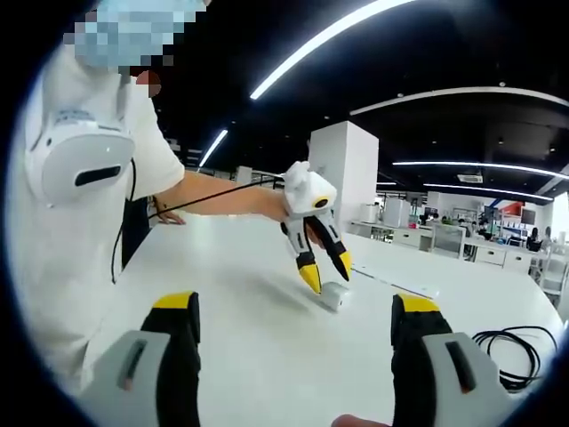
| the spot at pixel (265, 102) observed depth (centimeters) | 299.0 |
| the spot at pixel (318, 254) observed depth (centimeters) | 64.7 |
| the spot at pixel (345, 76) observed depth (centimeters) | 202.1 |
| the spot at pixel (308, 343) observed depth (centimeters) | 19.5 |
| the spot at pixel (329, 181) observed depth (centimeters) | 336.5 |
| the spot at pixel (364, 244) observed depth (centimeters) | 92.8 |
